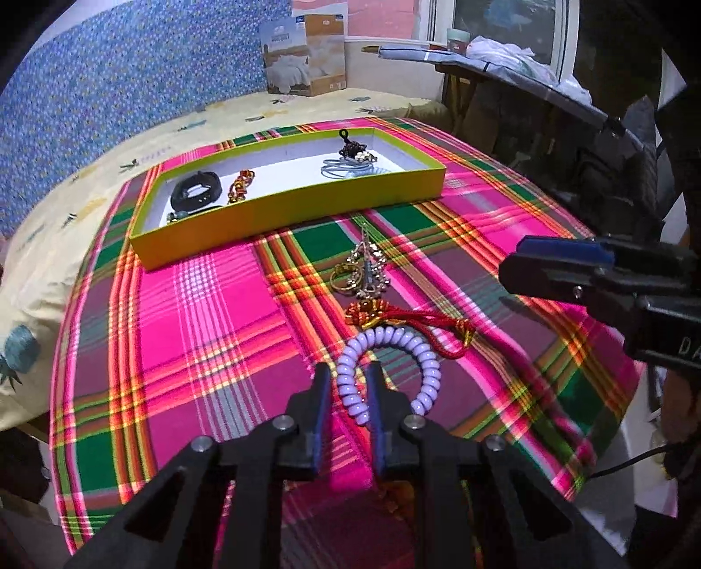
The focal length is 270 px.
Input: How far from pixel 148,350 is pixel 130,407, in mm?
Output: 39
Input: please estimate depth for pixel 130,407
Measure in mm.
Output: 106
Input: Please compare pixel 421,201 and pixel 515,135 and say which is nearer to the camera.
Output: pixel 421,201
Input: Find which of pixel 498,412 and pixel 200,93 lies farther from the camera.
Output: pixel 200,93
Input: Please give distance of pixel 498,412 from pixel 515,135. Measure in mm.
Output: 1419
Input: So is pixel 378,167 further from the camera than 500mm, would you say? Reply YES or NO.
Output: NO
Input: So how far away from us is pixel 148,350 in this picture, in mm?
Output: 131
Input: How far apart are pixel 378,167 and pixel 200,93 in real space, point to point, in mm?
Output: 1439
